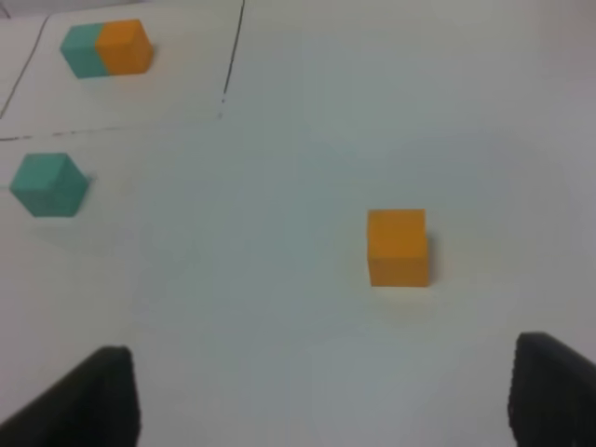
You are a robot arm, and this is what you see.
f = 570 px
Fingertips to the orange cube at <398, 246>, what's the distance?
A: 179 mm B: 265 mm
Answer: B: 265 mm
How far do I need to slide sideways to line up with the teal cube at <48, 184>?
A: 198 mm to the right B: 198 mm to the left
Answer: B: 198 mm to the left
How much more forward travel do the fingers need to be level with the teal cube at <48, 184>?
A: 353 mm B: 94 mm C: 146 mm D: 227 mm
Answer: A: 353 mm
